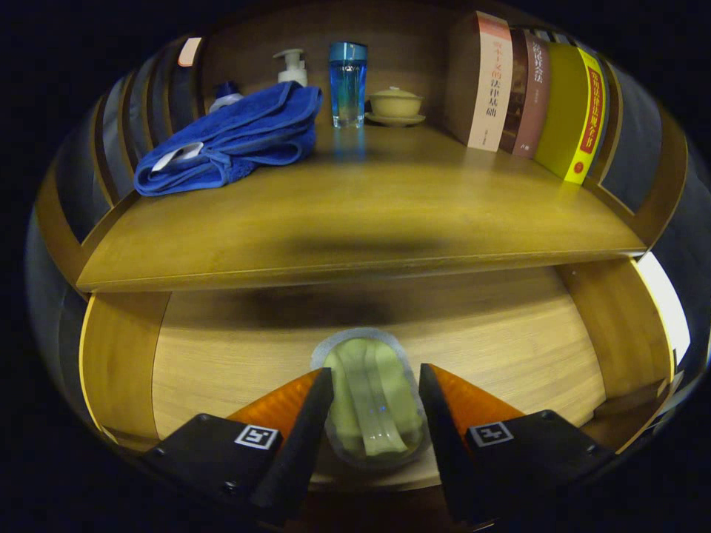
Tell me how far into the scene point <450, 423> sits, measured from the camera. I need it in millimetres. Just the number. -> 73
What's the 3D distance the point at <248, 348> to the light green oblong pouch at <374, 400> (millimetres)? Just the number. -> 130
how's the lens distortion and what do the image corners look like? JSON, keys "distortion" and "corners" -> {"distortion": "strong fisheye", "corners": "dark"}
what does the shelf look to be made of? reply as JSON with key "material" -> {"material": "wood"}
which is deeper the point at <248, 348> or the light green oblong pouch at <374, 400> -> point at <248, 348>
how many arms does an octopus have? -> Eight arms
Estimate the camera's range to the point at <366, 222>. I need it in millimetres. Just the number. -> 125
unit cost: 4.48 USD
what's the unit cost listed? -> The unit cost is 4.48 USD.
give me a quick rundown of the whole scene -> A wide-angle view of a wooden shelf unit with two levels, seen past a two-fingered gripper. The upper shelf has a folded blue cloth, a pump bottle, a blue bottle, a small lidded pot and some upright books. On the lower level there's a pale green item in clear packaging between the gripper fingers.
